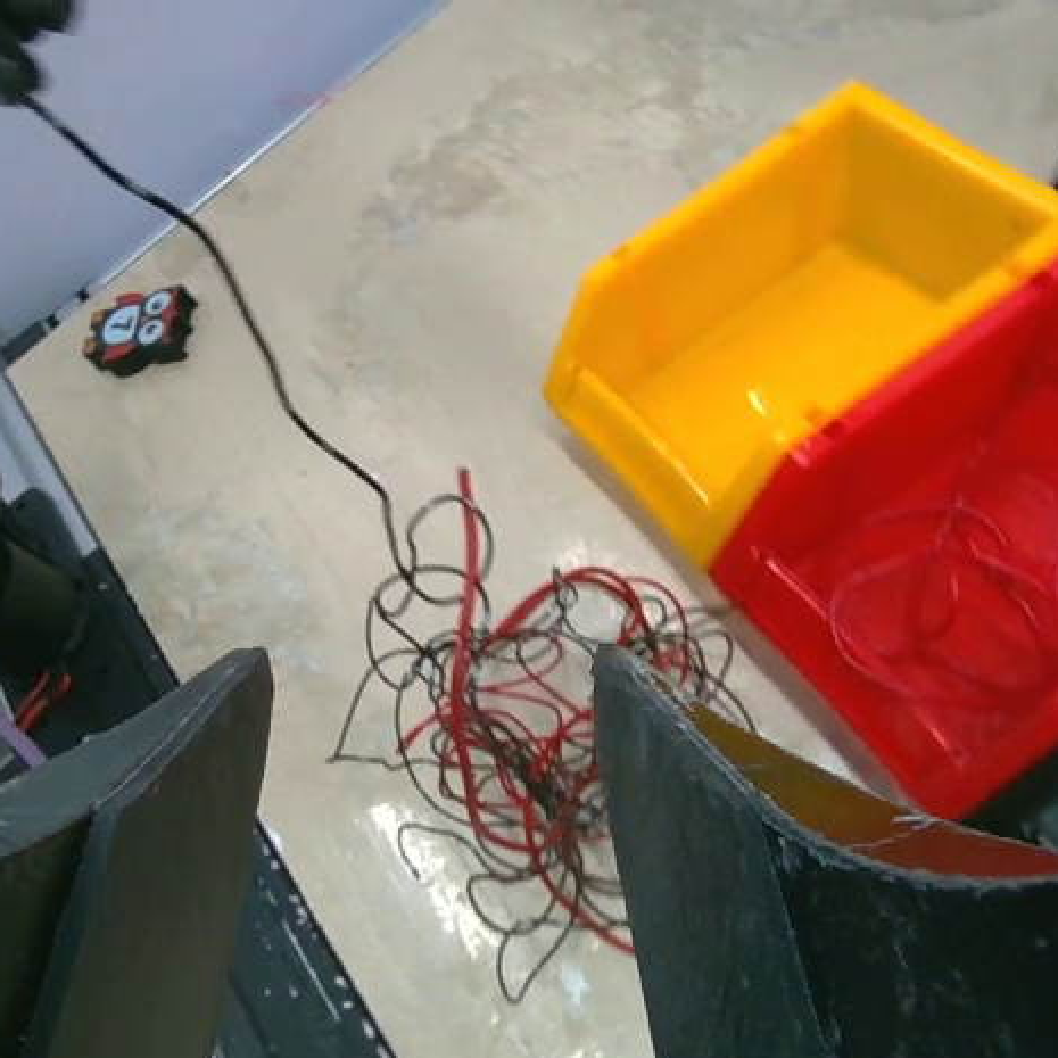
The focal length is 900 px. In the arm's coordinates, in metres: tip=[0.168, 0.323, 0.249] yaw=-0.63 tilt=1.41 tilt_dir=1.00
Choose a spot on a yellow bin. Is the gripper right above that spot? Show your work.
Yellow bin: pixel (863, 233)
Spot straight below the gripper: (646, 894)
Gap right in the picture ≈ 0.139 m
Gap up in the picture ≈ 0.282 m
Picture right, in the arm's axes = (cos(yaw), sin(yaw)) = (cos(-0.63), sin(-0.63)) = (0.808, -0.589)
Picture up, in the arm's axes = (-sin(yaw), cos(yaw)) = (0.589, 0.808)
Move = gap right × picture right + gap up × picture up = 0.139 × (0.808, -0.589) + 0.282 × (0.589, 0.808) = (0.278, 0.146) m
Target = tip + move = (0.168, 0.323) + (0.278, 0.146) = (0.446, 0.469) m
Distance to move = √(0.278² + 0.146²) = 0.314 m
Lined up (within 0.02 m)? 0.314 ≥ 0.02, so no
